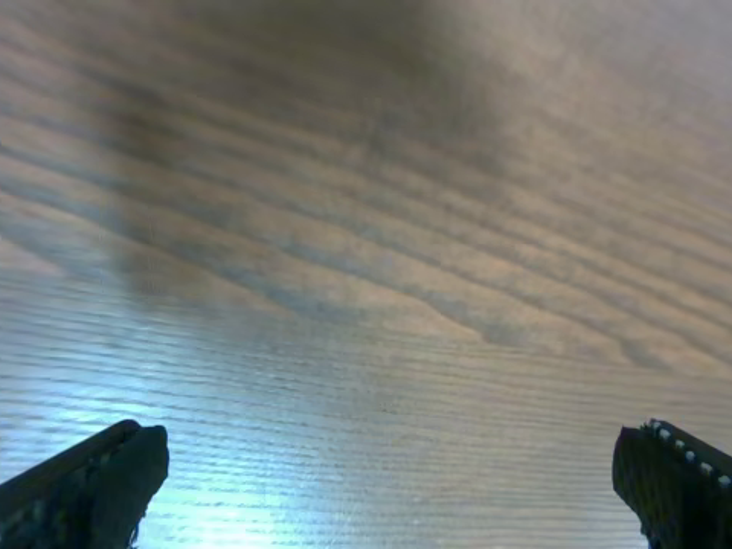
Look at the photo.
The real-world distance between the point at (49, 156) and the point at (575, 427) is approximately 24.4 centimetres.
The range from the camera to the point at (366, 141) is 19.3 centimetres.
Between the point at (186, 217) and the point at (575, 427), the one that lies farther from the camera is the point at (575, 427).
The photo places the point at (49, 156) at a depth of 16.3 centimetres.
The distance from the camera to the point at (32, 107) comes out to 16.1 centimetres.
